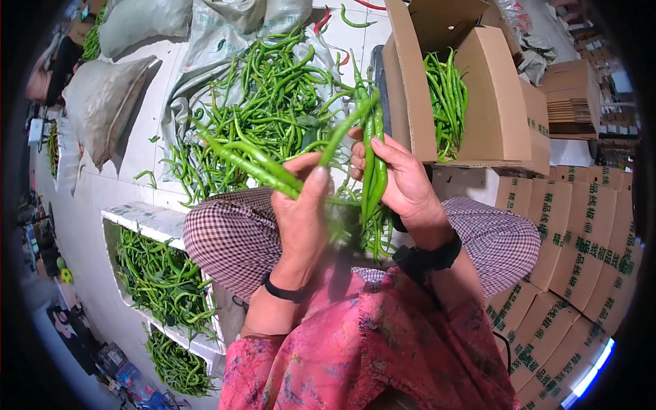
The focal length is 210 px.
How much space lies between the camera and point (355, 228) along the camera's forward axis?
69.7cm

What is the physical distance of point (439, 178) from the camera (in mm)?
671

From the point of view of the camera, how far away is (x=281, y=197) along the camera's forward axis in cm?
25.0

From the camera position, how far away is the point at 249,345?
24.1cm

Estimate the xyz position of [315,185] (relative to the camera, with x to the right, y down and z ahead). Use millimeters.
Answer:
(-16, -9, 241)

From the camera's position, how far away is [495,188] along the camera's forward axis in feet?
2.21

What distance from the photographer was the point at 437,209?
0.26 m

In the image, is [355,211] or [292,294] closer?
[292,294]

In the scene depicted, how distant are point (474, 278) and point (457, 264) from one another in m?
0.05

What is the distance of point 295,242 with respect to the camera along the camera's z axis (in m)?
0.24

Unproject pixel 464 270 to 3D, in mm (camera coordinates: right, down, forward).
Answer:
(203, 115, 251)

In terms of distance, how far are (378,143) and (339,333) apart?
9.77 inches

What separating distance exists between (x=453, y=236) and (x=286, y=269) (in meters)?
0.24

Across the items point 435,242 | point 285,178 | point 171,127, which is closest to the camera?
point 285,178

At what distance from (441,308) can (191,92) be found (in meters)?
0.98

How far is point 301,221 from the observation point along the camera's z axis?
23.7 cm

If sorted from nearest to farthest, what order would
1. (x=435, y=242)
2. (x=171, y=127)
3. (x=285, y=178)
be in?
(x=285, y=178)
(x=435, y=242)
(x=171, y=127)

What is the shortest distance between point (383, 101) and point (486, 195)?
570mm

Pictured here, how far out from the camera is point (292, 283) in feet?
0.88

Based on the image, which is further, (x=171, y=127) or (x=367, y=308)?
(x=171, y=127)

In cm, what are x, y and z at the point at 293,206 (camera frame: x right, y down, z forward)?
(-4.2, 1.5, 24.9)

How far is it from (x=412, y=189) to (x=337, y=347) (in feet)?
0.72
